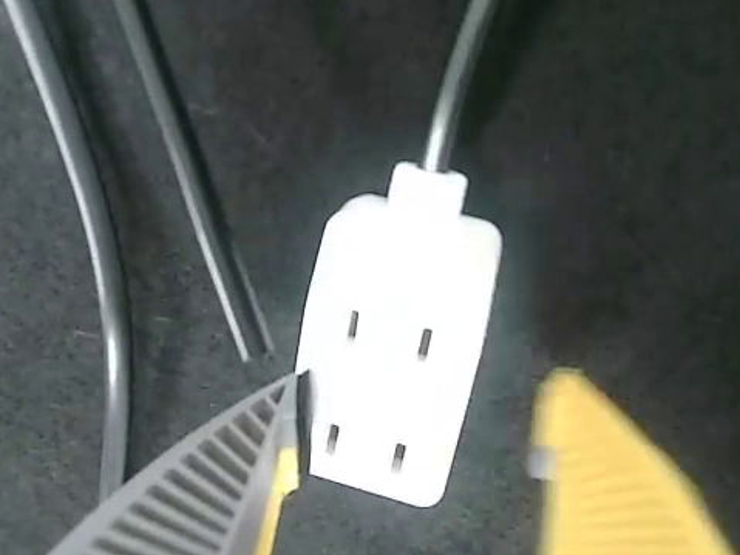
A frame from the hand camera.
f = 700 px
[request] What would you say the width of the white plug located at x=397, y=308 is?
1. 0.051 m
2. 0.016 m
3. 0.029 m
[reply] 3. 0.029 m
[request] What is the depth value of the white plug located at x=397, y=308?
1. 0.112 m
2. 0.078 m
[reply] 1. 0.112 m
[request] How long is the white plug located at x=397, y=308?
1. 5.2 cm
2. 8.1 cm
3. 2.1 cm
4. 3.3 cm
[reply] 1. 5.2 cm
